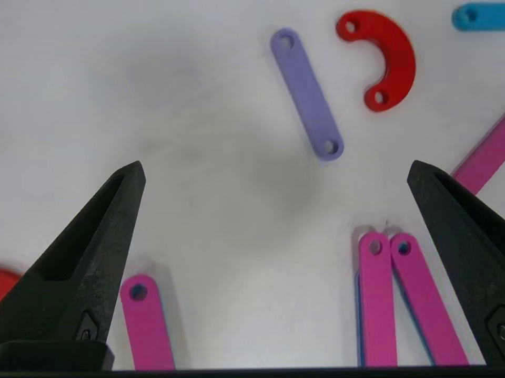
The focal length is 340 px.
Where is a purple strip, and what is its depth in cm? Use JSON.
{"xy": [307, 93], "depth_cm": 21.2}
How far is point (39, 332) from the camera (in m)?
0.063
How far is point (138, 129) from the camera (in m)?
0.200
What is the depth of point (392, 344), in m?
0.208
